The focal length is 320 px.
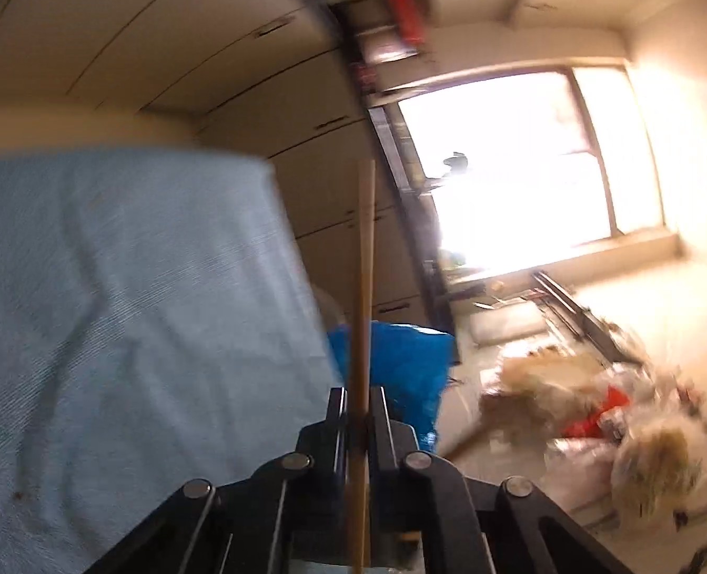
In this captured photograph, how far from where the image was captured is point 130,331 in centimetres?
13.8

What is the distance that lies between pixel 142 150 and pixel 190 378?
0.491ft

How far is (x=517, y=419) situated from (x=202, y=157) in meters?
1.000

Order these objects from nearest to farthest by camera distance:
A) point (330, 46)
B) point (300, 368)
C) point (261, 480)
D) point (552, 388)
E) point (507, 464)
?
point (261, 480), point (300, 368), point (507, 464), point (552, 388), point (330, 46)

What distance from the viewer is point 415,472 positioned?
0.070 m

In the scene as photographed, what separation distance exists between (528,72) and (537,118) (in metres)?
0.304

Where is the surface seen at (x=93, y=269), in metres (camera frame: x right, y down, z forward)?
(-0.129, -0.012, 0.123)

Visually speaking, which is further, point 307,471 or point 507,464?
point 507,464

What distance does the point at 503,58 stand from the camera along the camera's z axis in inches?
52.23

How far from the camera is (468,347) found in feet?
4.603

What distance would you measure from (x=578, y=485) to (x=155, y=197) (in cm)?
86.0

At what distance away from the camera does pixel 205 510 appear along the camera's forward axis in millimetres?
55

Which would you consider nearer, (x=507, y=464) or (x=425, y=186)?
(x=507, y=464)

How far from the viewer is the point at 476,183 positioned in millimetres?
1674

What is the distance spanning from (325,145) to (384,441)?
4.070 ft

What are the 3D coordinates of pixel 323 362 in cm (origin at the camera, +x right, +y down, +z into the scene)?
(-3.4, 8.4, 35.5)

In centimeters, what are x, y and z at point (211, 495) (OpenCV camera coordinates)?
(-3.5, 5.0, 6.1)

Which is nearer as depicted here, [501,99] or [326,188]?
[326,188]

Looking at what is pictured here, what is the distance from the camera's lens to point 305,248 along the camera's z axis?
51.56 inches

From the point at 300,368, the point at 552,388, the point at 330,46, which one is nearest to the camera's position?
the point at 300,368

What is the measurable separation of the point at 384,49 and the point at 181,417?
1.370m

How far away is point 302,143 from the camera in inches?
46.65

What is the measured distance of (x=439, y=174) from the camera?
1.459m
